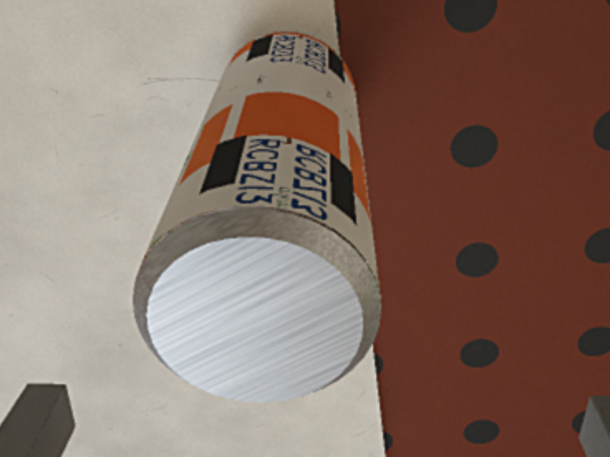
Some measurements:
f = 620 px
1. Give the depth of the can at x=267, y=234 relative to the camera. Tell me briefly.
Roughly 121 mm.
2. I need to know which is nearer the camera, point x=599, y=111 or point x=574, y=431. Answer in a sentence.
It's point x=599, y=111.
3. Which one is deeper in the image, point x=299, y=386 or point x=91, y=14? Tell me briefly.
Farther: point x=91, y=14
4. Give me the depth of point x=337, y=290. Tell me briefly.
127 mm from the camera.
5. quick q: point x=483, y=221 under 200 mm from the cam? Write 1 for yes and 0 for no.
0
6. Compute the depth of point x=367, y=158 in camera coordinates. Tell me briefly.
Estimated at 262 mm.
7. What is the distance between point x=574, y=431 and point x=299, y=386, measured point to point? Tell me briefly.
approx 270 mm
